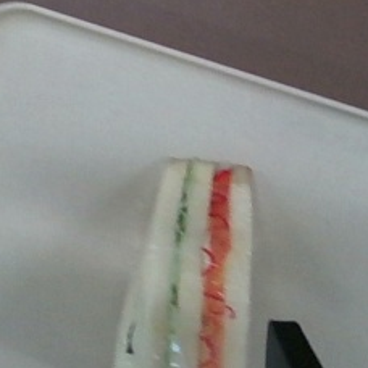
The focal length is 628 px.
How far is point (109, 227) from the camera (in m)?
0.362
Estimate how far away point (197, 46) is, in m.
0.348
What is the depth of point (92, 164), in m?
0.357
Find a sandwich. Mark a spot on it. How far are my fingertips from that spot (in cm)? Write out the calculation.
Where the fingertips would meet: at (87, 328), depth ≈ 16.3 cm
Sandwich: at (191, 331), depth ≈ 30.0 cm
Ahead = object depth - fingertip depth = 30.0 - 16.3 = 13.7 cm
Right of the fingertips ≈ 4.0 cm
Down from the fingertips ≈ 4.5 cm
Distance = √(ahead² + right² + down²) = √(13.7² + 4.0² + 4.5²) = 15.0 cm
